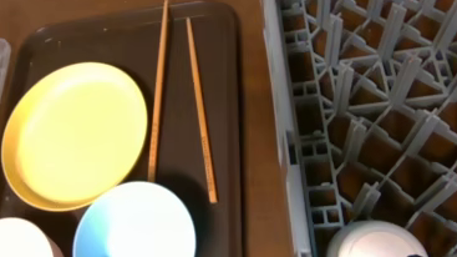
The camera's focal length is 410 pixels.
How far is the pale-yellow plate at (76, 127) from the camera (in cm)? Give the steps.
Physical span ≈ 18.5 cm
Edge pixels: (8, 180), (139, 90)
Span in the image = sqrt((139 - 8)^2 + (180 - 90)^2) = 159 px
Depth = focal length * physical span / span in the image = 410 * 18.5 / 159 = 47.7 cm
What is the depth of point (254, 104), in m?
0.443
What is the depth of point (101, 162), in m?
0.461
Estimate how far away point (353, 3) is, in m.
0.440
